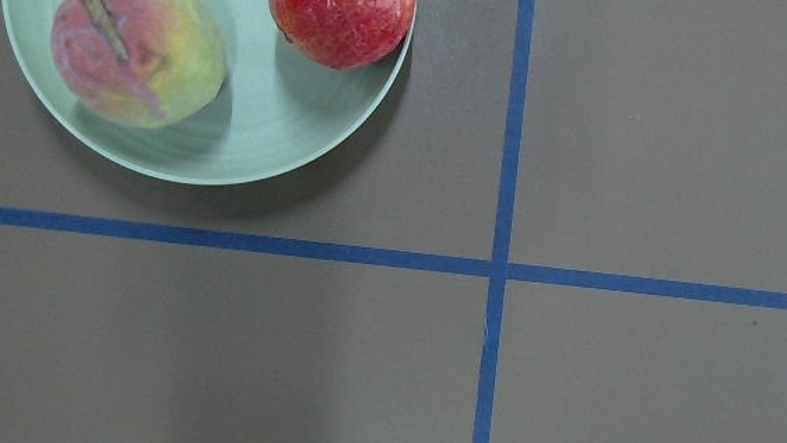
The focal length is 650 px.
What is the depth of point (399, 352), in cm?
39.5
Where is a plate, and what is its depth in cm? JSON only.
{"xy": [284, 109], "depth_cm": 38.7}
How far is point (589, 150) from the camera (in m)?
0.41
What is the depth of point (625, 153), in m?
0.41
